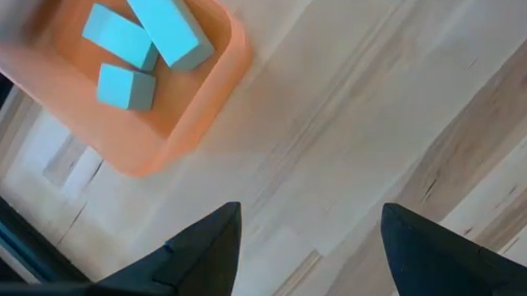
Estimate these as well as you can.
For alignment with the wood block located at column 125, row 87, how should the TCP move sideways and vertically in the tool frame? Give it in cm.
Left: 13.3 centimeters, then up: 2.2 centimeters
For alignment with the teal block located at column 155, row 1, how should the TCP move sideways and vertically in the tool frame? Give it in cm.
Left: 10.5 centimeters, then up: 8.1 centimeters
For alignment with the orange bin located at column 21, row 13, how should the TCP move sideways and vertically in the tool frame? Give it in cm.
Left: 22.6 centimeters, then up: 7.6 centimeters
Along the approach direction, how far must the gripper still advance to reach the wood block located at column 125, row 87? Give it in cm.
16.2 centimeters
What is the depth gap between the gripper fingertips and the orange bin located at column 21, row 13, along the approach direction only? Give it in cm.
19.8 centimeters
